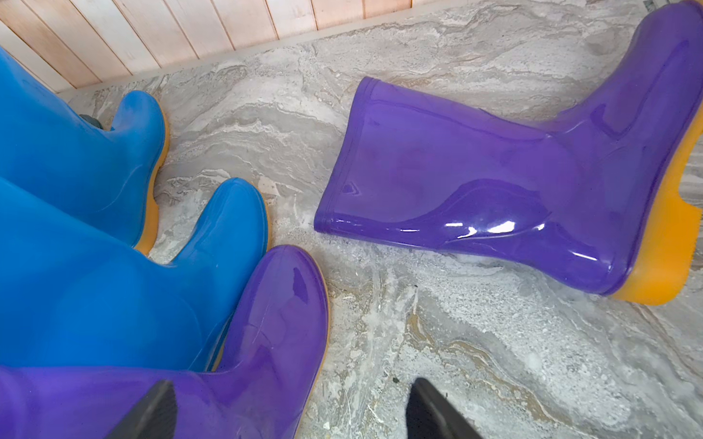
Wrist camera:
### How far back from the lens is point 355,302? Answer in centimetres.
33.2

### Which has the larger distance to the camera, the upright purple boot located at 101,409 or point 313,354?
point 313,354

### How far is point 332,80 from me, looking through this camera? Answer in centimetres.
42.9

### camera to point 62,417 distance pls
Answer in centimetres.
8.8

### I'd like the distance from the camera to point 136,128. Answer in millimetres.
386

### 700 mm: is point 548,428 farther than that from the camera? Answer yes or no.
No.

